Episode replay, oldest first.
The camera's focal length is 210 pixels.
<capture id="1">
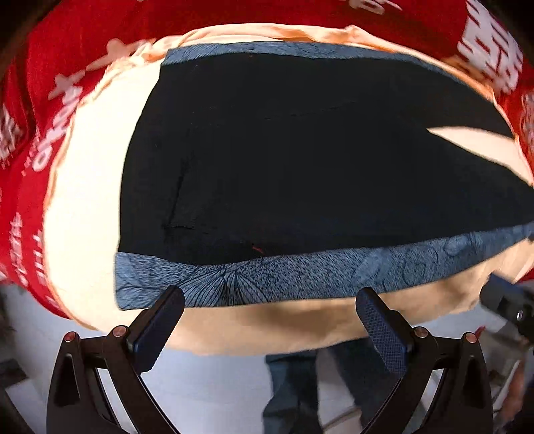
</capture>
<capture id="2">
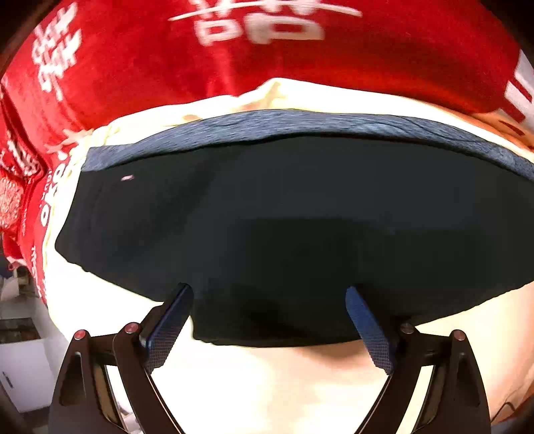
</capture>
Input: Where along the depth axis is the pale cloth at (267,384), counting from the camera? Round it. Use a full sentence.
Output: The photo places the pale cloth at (267,384) at a depth of 13 centimetres.
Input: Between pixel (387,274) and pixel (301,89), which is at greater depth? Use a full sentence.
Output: Depth comparison of pixel (387,274) and pixel (301,89): the farther is pixel (301,89).
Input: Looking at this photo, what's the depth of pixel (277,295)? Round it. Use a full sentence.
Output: Pixel (277,295) is at a depth of 14 centimetres.
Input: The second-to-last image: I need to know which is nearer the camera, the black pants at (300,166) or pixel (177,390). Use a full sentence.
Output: Of pixel (177,390) and the black pants at (300,166), the one nearer the lens is the black pants at (300,166).
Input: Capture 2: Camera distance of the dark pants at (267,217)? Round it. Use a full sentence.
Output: In camera coordinates, the dark pants at (267,217) have a depth of 15 centimetres.
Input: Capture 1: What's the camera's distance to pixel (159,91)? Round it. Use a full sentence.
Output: The distance from the camera to pixel (159,91) comes out to 19 centimetres.
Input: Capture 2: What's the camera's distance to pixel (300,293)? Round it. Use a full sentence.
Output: The distance from the camera to pixel (300,293) comes out to 14 centimetres.
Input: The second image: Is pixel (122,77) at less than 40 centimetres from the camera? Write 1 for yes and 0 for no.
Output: 1
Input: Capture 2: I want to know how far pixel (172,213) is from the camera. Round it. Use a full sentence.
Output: The camera is separated from pixel (172,213) by 18 centimetres.
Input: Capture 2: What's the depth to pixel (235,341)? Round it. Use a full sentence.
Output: Pixel (235,341) appears at a camera distance of 14 centimetres.
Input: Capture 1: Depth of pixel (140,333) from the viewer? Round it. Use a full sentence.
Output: The distance from the camera to pixel (140,333) comes out to 7 centimetres.
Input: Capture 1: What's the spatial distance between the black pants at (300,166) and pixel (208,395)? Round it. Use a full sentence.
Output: The actual distance between the black pants at (300,166) and pixel (208,395) is close to 91 centimetres.
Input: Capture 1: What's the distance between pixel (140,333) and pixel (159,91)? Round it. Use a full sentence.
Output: A string stretched from pixel (140,333) to pixel (159,91) would measure 26 centimetres.
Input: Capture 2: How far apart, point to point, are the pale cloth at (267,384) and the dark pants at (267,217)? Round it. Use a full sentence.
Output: A string stretched from the pale cloth at (267,384) to the dark pants at (267,217) would measure 14 centimetres.
